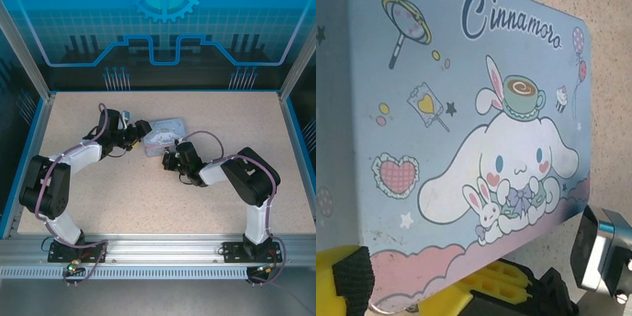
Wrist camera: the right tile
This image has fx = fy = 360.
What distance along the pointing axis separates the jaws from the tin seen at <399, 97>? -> 48 mm
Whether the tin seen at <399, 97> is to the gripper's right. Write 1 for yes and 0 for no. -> 0
